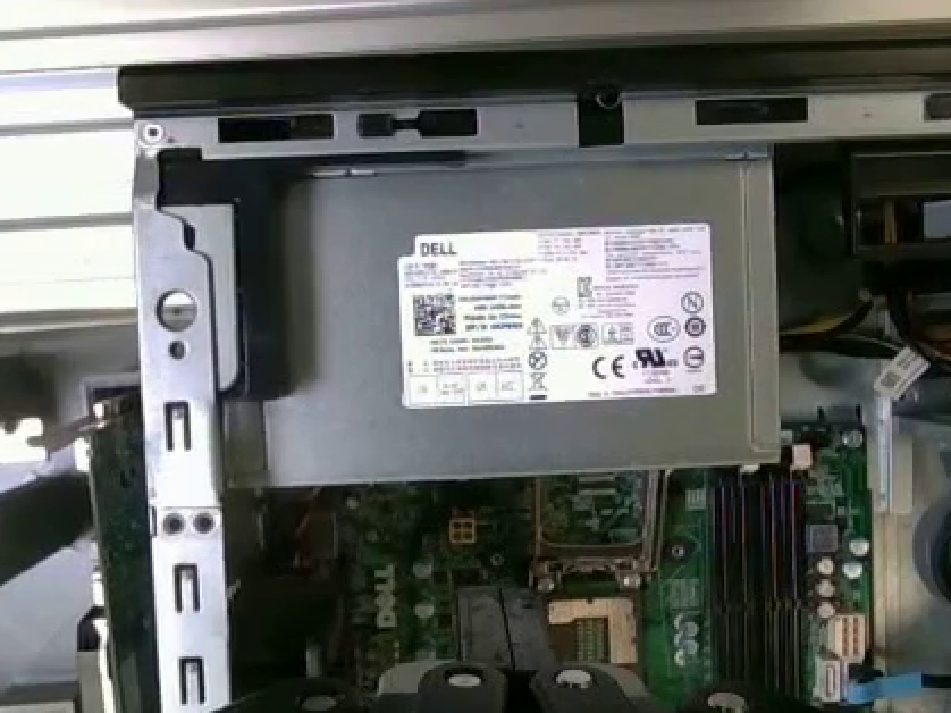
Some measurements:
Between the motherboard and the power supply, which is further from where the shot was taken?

The motherboard

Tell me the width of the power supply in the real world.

About 0.078m

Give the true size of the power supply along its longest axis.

About 0.121m

